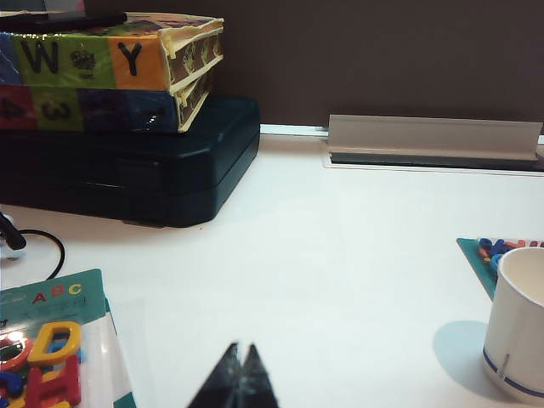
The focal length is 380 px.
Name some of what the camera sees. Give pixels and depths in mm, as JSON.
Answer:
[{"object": "dark case", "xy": [137, 174], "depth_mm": 411}, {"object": "bare white table", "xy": [340, 256], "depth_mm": 400}]

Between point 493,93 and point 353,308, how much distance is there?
0.544 meters

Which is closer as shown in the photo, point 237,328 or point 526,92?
point 237,328

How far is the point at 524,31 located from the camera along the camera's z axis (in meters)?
0.626

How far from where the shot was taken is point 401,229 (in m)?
0.451

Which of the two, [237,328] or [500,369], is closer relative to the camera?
[500,369]

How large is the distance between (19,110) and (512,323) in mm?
501

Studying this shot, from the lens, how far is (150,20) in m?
0.528

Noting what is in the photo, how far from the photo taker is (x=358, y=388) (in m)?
0.266

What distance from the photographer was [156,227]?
0.438 meters

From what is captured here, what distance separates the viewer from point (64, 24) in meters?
0.421

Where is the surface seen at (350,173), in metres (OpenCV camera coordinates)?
(0.109, -0.048, 0.588)

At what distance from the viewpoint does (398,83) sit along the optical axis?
67.7cm

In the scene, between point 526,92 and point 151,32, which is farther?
point 526,92

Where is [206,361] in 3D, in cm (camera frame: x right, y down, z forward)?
(-5.3, 11.4, 28.1)

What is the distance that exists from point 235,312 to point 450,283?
204 mm

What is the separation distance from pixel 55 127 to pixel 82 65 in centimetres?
8.7

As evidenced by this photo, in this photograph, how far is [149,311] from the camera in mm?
324
